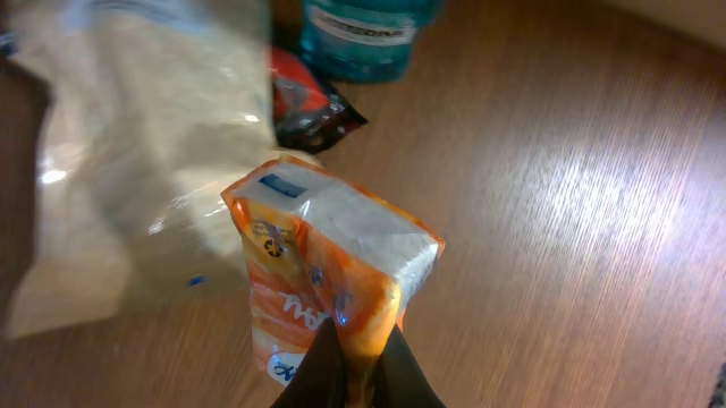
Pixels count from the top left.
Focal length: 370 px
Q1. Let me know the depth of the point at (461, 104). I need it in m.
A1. Roughly 0.298 meters.

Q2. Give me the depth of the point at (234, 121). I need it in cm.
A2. Looks like 23.5 centimeters.

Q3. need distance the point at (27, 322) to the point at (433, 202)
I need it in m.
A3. Straight line: 0.330 meters.

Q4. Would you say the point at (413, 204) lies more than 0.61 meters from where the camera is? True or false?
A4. False.

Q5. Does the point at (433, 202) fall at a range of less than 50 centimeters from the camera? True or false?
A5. True.

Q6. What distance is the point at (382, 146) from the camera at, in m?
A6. It's 0.295 meters away.

